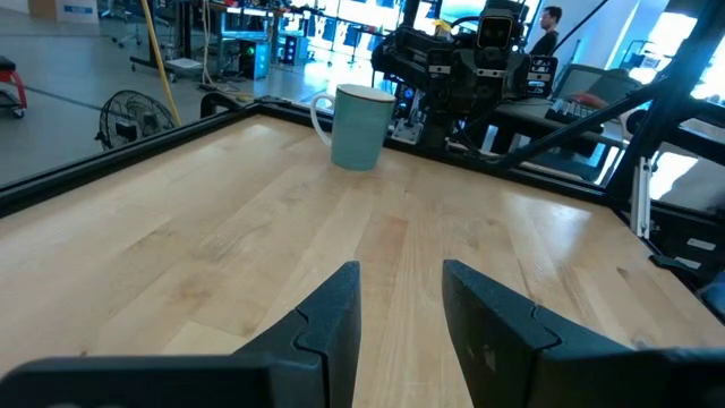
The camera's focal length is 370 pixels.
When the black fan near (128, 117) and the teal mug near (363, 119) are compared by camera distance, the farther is the black fan.
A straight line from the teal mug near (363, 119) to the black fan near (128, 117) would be 152.4 cm long.
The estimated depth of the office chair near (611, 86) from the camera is 196.9 cm.
